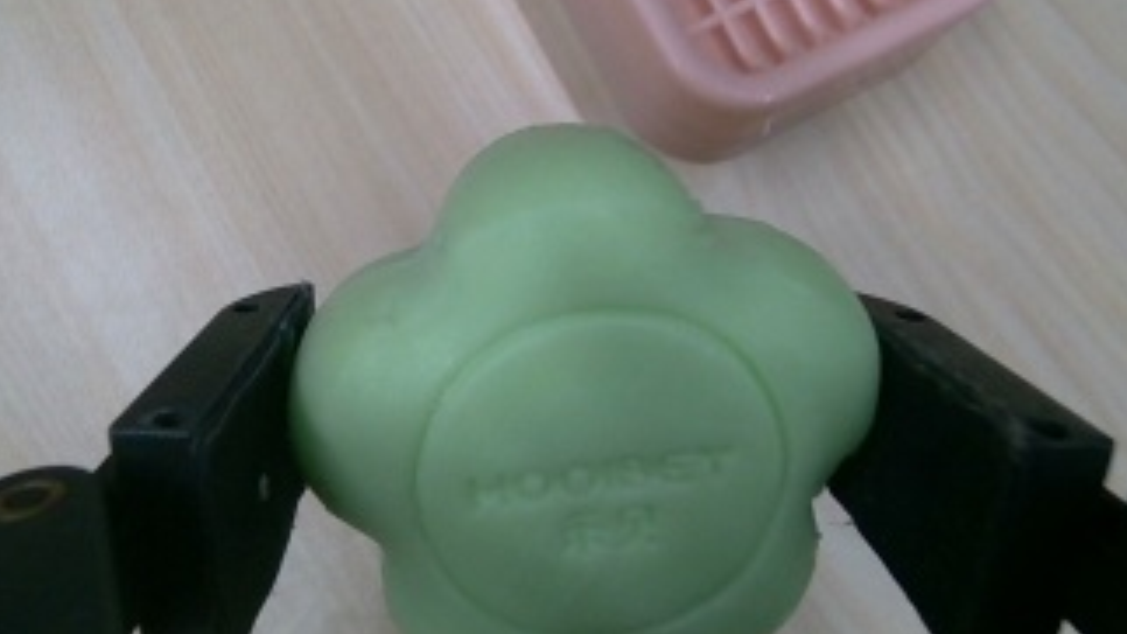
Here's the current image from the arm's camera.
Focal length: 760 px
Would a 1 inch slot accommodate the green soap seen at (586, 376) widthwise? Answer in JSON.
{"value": false}

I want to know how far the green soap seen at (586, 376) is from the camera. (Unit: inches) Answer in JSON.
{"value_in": 2.7}

